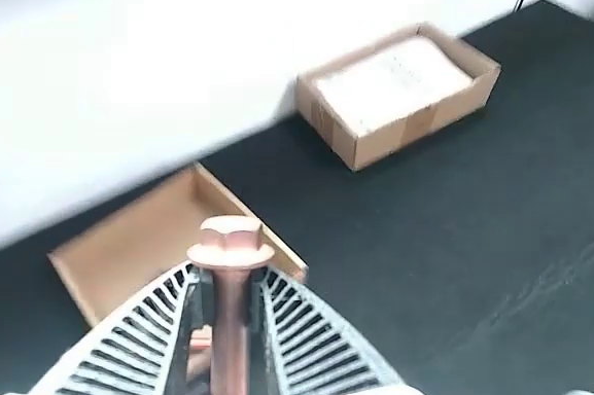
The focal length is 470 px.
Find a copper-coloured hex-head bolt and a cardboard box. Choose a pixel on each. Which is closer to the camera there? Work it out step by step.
Copper-coloured hex-head bolt: pixel (231, 250), depth ≈ 12.4 cm
Cardboard box: pixel (359, 150), depth ≈ 48.5 cm
Comparison: 12.4 < 48.5
Closer: copper-coloured hex-head bolt
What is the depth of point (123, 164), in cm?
51.0
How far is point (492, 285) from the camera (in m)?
0.409
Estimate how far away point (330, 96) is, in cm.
54.2
